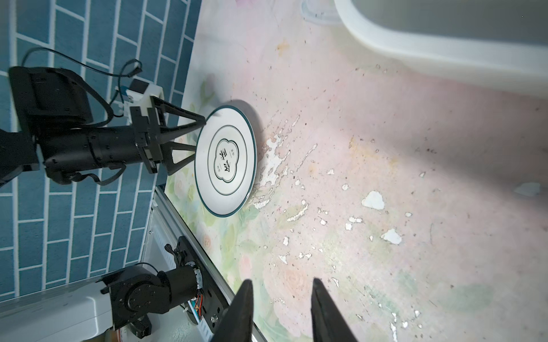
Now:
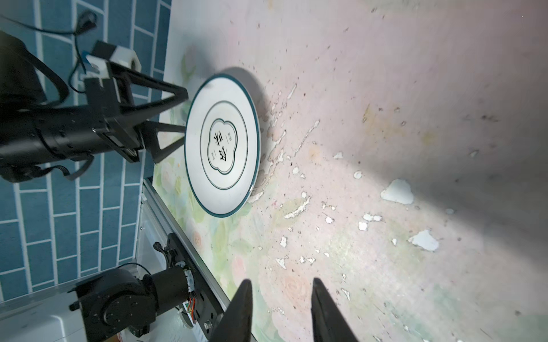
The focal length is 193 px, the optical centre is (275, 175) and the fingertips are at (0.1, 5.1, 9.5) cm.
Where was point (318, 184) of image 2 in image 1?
[315, 194]
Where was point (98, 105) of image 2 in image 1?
[142, 126]
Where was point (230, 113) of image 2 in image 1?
[233, 134]
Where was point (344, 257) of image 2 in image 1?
[334, 252]
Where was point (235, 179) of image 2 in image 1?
[235, 186]
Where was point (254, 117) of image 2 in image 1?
[252, 139]
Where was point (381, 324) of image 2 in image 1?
[362, 304]
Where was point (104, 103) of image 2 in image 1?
[148, 125]
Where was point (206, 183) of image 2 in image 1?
[212, 190]
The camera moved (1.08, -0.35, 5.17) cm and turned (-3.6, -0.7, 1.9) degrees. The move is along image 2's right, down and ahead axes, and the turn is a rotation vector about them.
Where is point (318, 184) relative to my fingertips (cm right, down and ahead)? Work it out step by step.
Match in image 1: (315, 194)
Lens distortion: small
With the camera's turn undone = (315, 194) rotated by (3.6, 0.7, -1.9) degrees = (318, 180)
Disparity in y = 180 − 184 = -4 px, too small to triangulate
Depth ≈ 18.8 cm
Right of the camera = (x − centre x) × depth ÷ focal length = (318 − 275) × 18.8 ÷ 193 = 4.2 cm
Down from the camera = (y − centre y) × depth ÷ focal length = (184 − 175) × 18.8 ÷ 193 = 0.9 cm
Offset = (right, down, depth) − fingertips = (4.2, 0.9, 18.8) − (0.1, 5.1, 9.5) = (4.1, -4.2, 9.3) cm
Between the fingers? no
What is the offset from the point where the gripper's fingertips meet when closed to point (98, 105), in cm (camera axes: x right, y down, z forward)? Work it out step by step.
Match in image 1: (142, 126)
Lens distortion: small
With the camera's turn undone = (142, 126) rotated by (3.6, 0.7, -1.9) degrees = (141, 118)
Disparity in x = 141 − 98 = 43 px
Pixels from centre = 141 − 275 = -134 px
Depth = (focal length × move right − pixels from centre × move ahead) ÷ disparity = (193 × 1.08 − (-134) × 5.17) ÷ 43 = (208.44 − (-692.78)) ÷ 43 = 901.22 ÷ 43 = 21.0 cm
Right of the camera ≈ -19.3 cm
Down from the camera ≈ -7.2 cm
Offset = (right, down, depth) − fingertips = (-19.3, -7.2, 21.0) − (0.1, 5.1, 9.5) = (-19.4, -12.3, 11.5) cm
Between the fingers? no
